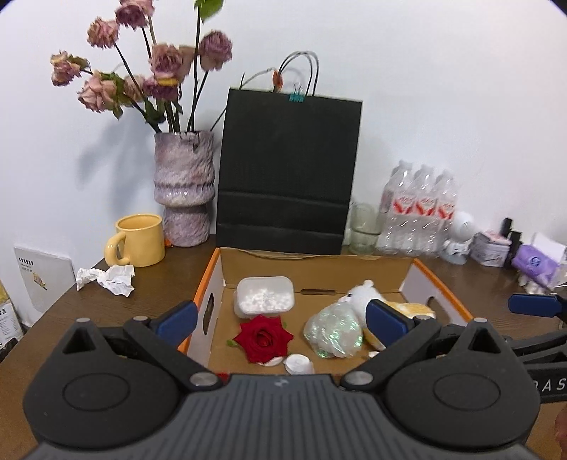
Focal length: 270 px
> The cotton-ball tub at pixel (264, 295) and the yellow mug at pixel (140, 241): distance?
280 mm
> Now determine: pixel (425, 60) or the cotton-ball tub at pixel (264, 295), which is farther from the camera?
pixel (425, 60)
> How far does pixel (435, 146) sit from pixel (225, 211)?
530 mm
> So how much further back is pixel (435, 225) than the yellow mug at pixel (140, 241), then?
153 mm
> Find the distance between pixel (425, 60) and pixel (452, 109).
142 mm
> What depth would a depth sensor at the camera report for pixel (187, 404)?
48 mm
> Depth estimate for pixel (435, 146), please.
561 mm
